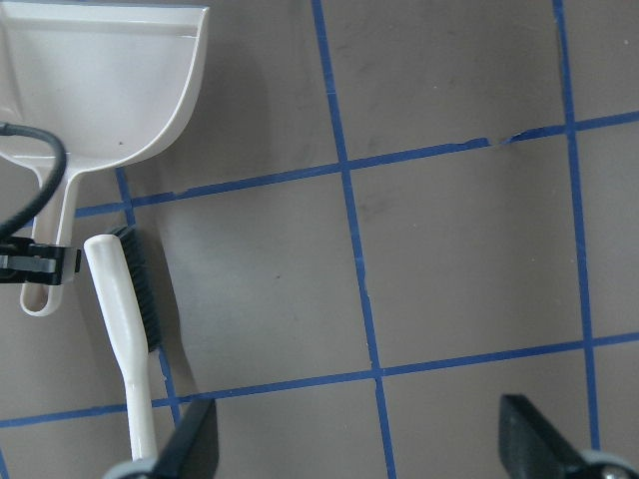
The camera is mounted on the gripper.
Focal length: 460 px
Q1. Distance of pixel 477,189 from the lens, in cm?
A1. Along the camera's viewing axis, pixel 477,189 is 49.2 cm out.

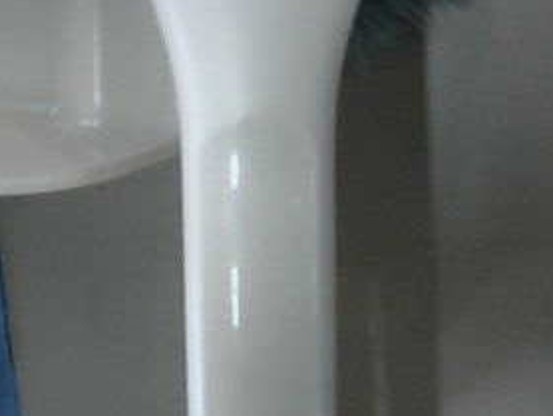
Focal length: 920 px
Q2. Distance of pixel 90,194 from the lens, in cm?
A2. Along the camera's viewing axis, pixel 90,194 is 20.4 cm out.

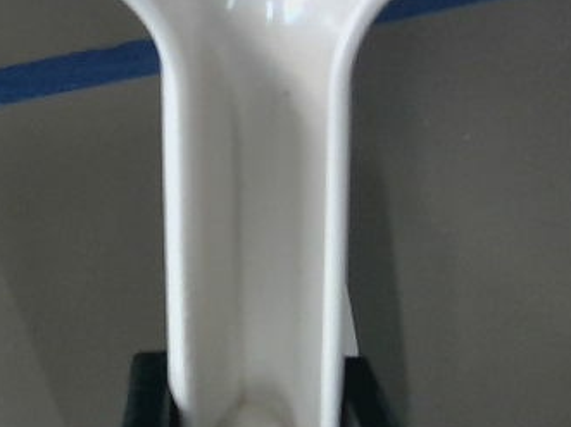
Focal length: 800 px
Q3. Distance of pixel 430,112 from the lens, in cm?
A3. Along the camera's viewing axis, pixel 430,112 is 21.7 cm out.

